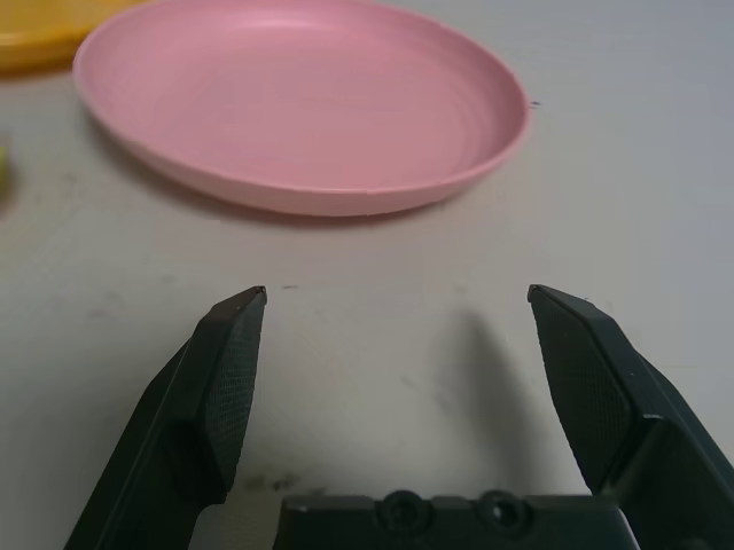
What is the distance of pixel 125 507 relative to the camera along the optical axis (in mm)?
63

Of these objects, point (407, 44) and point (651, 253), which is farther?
point (407, 44)

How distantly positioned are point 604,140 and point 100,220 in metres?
0.264

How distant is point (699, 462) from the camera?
2.67 inches

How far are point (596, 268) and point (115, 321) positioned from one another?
0.594 feet

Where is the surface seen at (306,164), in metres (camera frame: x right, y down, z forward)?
(-0.024, -0.049, 0.203)

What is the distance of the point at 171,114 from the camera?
211mm

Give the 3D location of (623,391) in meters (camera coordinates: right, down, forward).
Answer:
(0.047, 0.021, 0.080)

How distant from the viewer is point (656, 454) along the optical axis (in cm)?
7.6

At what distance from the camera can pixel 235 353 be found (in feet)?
0.323

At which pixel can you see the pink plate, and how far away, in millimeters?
(298, 104), 232 millimeters

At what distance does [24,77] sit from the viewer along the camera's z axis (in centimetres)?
22.4

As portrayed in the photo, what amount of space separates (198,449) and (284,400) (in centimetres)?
5.6

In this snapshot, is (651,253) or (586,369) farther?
(651,253)

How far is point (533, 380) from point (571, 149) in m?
0.156

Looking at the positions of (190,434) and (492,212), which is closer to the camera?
(190,434)

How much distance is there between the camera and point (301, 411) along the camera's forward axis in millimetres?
133

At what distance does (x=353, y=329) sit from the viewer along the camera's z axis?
15.5 centimetres
